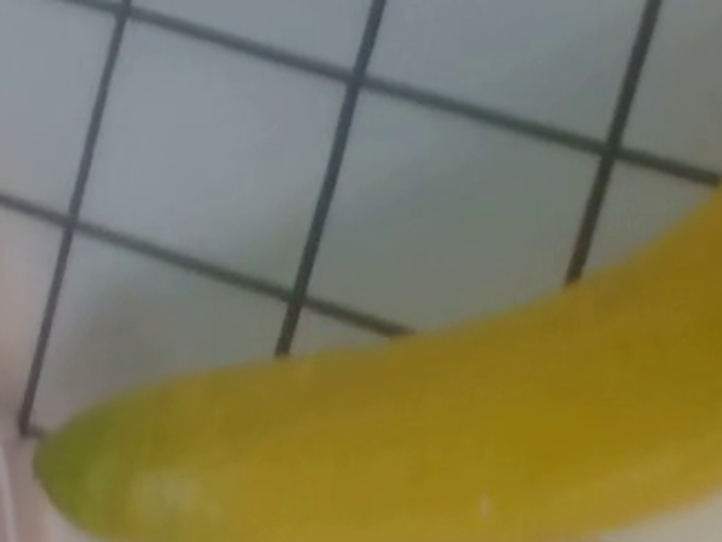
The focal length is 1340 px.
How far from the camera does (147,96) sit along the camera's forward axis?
0.277 meters

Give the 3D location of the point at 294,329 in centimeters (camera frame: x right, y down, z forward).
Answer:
(-1.3, 1.1, 25.9)

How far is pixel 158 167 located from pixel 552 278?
83 millimetres

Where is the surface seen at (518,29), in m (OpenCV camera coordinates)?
(0.029, -0.044, 0.251)

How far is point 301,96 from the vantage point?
265mm

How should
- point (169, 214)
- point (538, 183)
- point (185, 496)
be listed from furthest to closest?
point (169, 214) → point (538, 183) → point (185, 496)

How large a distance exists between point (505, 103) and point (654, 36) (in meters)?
0.029

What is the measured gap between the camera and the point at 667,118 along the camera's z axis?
9.41 inches

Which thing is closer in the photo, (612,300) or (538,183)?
(612,300)

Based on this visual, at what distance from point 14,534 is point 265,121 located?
0.313 ft

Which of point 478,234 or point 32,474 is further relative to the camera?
point 32,474

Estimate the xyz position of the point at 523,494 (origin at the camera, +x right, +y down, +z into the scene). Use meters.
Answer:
(0.024, 0.033, 0.198)

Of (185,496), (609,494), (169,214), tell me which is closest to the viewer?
(609,494)

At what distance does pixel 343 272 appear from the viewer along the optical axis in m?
0.258

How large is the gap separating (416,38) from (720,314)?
93 mm

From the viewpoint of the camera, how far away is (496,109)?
0.823 feet

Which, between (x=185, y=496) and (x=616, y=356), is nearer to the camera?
(x=616, y=356)

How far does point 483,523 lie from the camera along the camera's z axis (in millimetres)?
201

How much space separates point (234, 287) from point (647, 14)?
0.303 ft

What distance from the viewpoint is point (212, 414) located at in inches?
8.77

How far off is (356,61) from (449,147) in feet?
0.084

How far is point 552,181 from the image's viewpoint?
0.245 metres

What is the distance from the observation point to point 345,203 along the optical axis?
25.9cm
